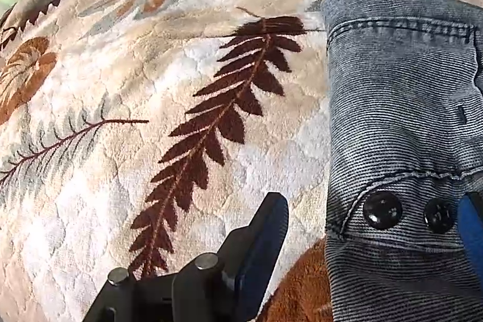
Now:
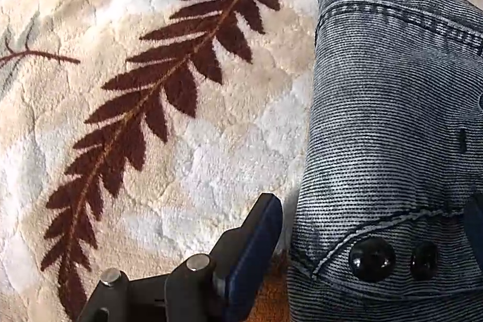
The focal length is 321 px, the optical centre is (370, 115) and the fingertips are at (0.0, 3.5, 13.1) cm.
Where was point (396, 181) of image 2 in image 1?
[397, 146]
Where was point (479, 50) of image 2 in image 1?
[466, 38]
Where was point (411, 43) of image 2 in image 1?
[400, 43]
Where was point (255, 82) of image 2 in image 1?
[289, 109]
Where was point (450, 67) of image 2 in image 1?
[437, 58]
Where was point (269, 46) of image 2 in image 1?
[296, 80]
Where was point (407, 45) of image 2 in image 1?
[397, 45]
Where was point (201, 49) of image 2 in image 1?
[242, 94]
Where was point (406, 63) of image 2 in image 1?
[395, 59]
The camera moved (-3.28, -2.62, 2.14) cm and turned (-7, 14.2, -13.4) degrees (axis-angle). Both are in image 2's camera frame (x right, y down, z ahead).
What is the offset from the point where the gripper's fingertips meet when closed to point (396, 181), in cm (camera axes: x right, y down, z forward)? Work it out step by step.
In image 1: (397, 146)
Lens distortion: small
Without the rotation = (397, 146) rotated by (7, -14.2, 13.4) degrees = (314, 103)
Disparity in x = 314 − 396 = -82 px
Pixels from centre = 314 − 370 = -56 px
Depth = (focal length × move right − pixels from centre × move ahead) ÷ disparity = (321 × (-3.28) − (-56) × 2.14) ÷ (-82) = (-1052.88 − (-119.84)) ÷ (-82) = -933.04 ÷ (-82) = 11.4 cm
Right of the camera = (x − centre x) × depth ÷ focal length = (396 − 370) × 11.4 ÷ 321 = 0.9 cm
Down from the camera = (y − centre y) × depth ÷ focal length = (181 − 115) × 11.4 ÷ 321 = 2.3 cm
Offset = (right, down, depth) − fingertips = (0.9, 2.3, 11.4) − (0.0, 3.5, 13.1) = (0.9, -1.2, -1.7) cm
Between the fingers? maybe
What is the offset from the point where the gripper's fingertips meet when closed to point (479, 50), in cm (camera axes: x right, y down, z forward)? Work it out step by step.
In image 1: (466, 38)
Lens distortion: small
Without the rotation = (466, 38) rotated by (7, -14.2, 13.4) degrees = (405, 15)
Disparity in x = 405 − 479 = -74 px
Pixels from centre = 405 − 370 = 35 px
Depth = (focal length × move right − pixels from centre × move ahead) ÷ disparity = (321 × (-3.28) − 35 × 2.14) ÷ (-74) = (-1052.88 − 74.9) ÷ (-74) = -1127.78 ÷ (-74) = 15.2 cm
Right of the camera ≈ 5.4 cm
Down from the camera ≈ -3.2 cm
Offset = (right, down, depth) − fingertips = (5.4, -3.2, 15.2) − (0.0, 3.5, 13.1) = (5.4, -6.7, 2.1) cm
Between the fingers? no
